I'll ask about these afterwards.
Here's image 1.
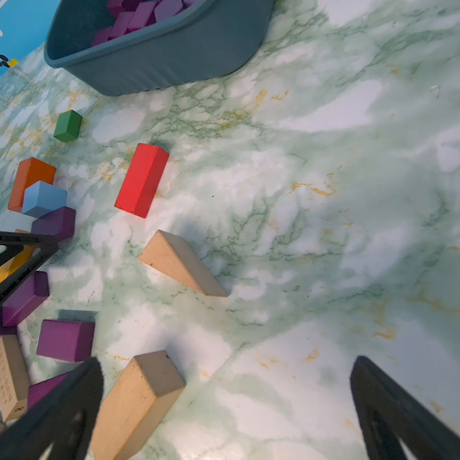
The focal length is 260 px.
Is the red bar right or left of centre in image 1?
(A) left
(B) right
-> A
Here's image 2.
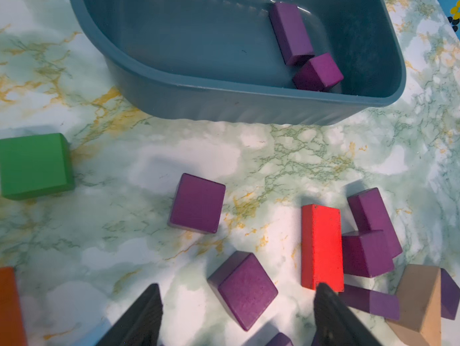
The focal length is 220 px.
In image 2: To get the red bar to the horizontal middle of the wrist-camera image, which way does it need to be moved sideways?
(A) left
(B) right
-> A
